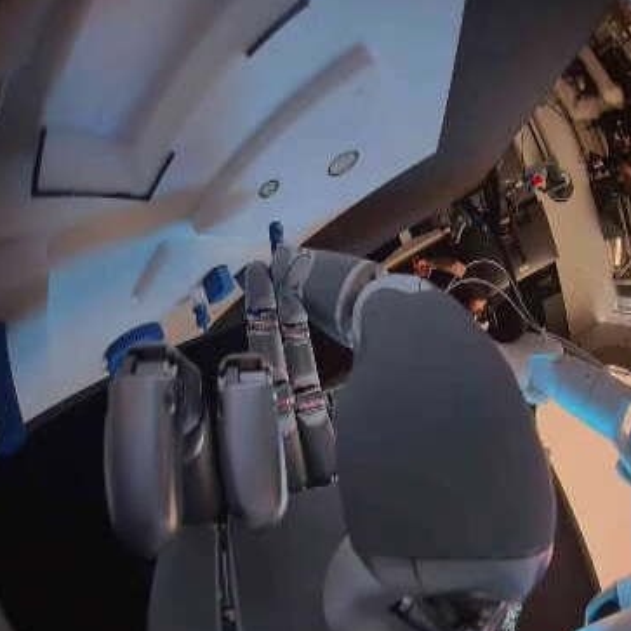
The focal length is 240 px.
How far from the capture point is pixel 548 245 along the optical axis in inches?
36.67

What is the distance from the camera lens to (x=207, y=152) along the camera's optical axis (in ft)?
0.281

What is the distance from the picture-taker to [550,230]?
91.6cm

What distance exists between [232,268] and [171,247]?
0.240 ft

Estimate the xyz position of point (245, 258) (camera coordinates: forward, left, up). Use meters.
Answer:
(0.199, 0.060, 0.040)

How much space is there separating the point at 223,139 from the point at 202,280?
0.380 feet

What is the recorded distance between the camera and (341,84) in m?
0.085

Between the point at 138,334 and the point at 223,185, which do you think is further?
the point at 138,334

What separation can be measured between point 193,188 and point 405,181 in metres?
0.235

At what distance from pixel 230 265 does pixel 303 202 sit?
7.3 cm

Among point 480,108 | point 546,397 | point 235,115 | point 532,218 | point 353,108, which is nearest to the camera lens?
point 235,115

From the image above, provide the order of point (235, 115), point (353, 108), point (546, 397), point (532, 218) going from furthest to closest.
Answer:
point (532, 218), point (546, 397), point (353, 108), point (235, 115)

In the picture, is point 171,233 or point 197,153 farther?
point 171,233

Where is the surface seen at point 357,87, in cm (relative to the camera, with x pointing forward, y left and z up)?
(9.0, -1.6, 8.6)

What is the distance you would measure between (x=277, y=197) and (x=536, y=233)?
1.584 metres

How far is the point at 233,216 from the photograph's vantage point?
134mm

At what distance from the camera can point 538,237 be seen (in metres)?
0.963

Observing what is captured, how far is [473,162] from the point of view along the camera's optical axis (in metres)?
0.289

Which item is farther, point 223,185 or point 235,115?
point 223,185

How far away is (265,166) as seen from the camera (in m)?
0.110

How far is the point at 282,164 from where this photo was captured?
11.6 centimetres

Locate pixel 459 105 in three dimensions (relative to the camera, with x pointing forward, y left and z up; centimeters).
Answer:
(13.5, -10.6, 13.6)
